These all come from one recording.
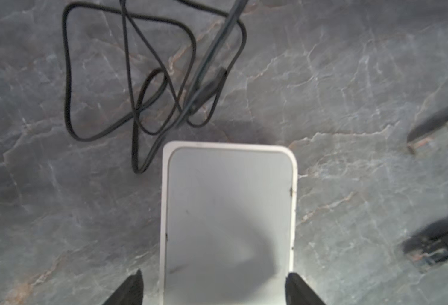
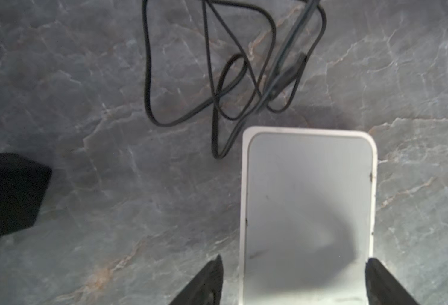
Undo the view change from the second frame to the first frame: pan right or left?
left
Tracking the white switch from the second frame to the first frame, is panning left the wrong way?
no
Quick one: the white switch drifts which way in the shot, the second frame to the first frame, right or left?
left
